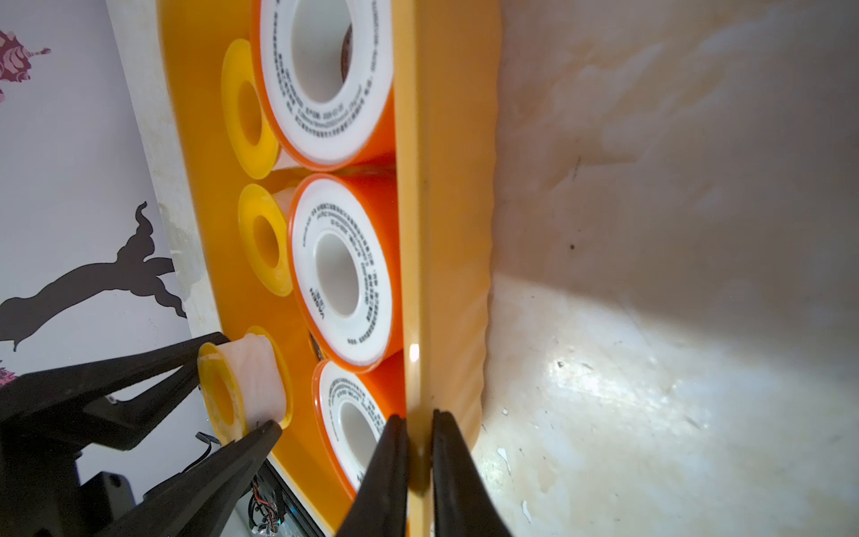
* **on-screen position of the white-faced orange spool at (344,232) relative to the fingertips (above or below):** above
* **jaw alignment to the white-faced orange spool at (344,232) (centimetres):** 2.8 left, then 4.8 up
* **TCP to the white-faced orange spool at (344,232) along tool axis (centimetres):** 3.8
